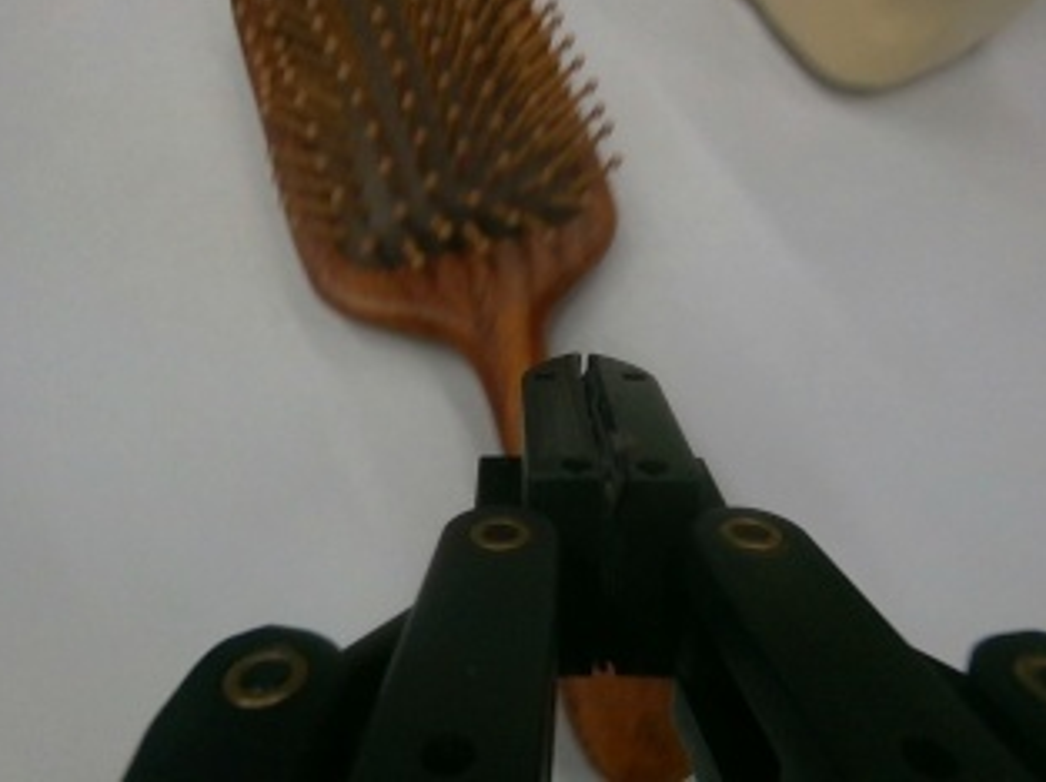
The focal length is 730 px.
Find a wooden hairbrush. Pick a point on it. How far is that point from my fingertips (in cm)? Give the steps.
Where the fingertips would meet: at (567, 422), depth ≈ 11.2 cm
Wooden hairbrush: at (429, 118), depth ≈ 18.1 cm
Ahead = object depth - fingertip depth = 18.1 - 11.2 = 6.9 cm
Right of the fingertips ≈ -2.9 cm
Down from the fingertips ≈ -7.2 cm
Total distance = sqrt(ahead^2 + right^2 + down^2) = sqrt(6.9^2 + (-2.9)^2 + (-7.2)^2) = 10.4 cm
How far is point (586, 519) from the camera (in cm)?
7.9
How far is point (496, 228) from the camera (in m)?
0.17
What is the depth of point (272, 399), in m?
0.18
